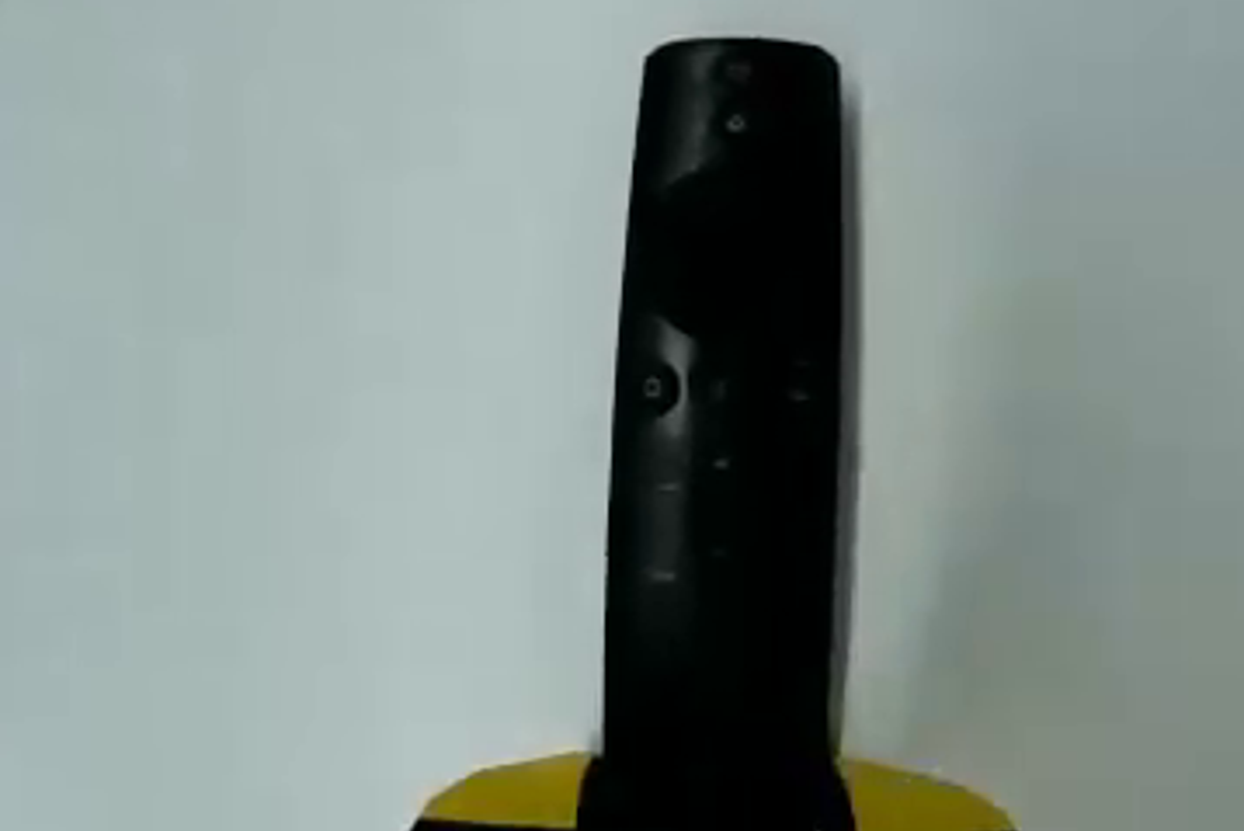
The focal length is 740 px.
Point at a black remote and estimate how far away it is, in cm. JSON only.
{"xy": [714, 770], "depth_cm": 10.4}
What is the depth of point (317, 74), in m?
0.15
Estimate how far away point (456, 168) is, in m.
0.15
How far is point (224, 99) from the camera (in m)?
0.15
